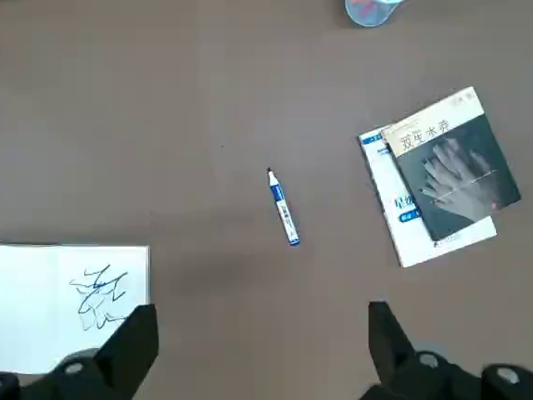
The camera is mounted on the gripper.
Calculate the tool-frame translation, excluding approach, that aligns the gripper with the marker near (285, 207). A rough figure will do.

right 1 centimetre and down 4 centimetres

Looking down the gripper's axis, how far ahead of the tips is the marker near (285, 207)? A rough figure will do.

44 centimetres

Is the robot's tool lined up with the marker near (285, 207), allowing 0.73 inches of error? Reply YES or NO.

NO

